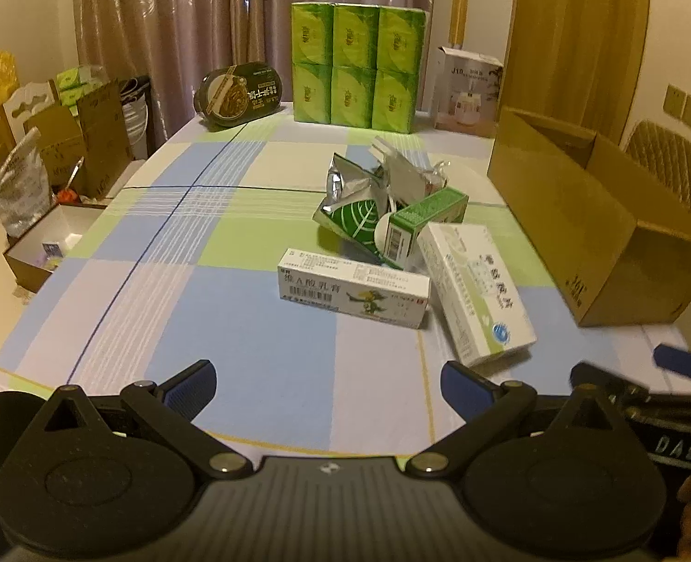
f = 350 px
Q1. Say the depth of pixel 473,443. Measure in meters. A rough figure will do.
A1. It's 0.07 meters away.

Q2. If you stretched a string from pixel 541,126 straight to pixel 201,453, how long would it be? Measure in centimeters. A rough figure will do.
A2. It's about 61 centimeters.

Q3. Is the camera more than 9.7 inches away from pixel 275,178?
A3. Yes.

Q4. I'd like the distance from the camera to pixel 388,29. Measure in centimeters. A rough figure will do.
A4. I'd say 51 centimeters.

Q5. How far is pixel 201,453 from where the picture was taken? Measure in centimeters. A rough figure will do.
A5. 6 centimeters.

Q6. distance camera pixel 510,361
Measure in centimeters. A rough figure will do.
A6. 27 centimeters or so.

